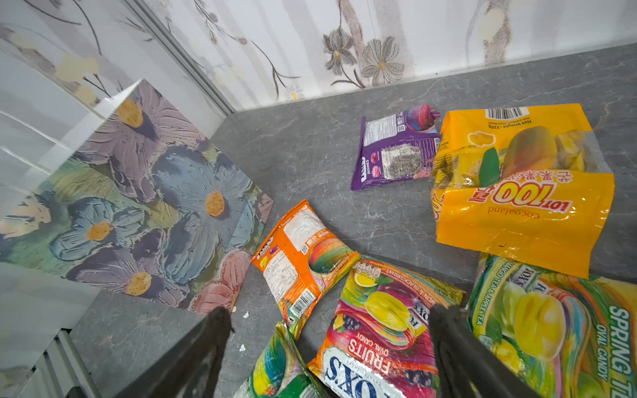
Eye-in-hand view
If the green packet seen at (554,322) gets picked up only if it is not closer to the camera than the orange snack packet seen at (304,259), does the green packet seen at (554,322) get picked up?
no
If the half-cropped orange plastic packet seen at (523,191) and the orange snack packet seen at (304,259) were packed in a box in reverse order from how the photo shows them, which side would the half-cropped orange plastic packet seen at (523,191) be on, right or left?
left
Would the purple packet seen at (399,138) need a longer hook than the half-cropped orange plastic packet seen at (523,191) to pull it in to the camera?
yes
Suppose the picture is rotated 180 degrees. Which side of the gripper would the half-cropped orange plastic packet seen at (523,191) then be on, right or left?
left
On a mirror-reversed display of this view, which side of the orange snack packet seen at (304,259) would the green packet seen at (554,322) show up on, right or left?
left
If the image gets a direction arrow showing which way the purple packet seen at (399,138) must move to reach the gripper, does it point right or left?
left
